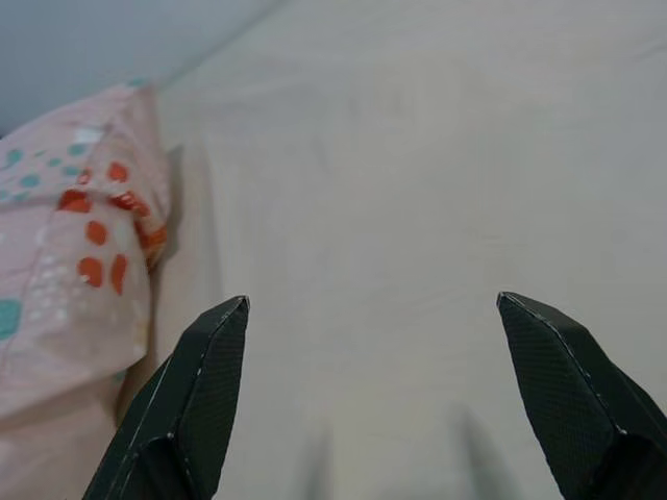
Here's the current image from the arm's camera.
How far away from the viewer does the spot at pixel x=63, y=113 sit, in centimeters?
43.1 centimeters
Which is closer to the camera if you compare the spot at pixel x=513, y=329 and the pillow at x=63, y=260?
The spot at pixel x=513, y=329
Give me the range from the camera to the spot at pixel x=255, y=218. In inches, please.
14.4 inches
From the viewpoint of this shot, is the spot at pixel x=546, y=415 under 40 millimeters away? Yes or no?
No
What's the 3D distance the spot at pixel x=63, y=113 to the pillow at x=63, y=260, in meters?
0.204 meters
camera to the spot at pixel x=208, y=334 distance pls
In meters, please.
0.085 meters
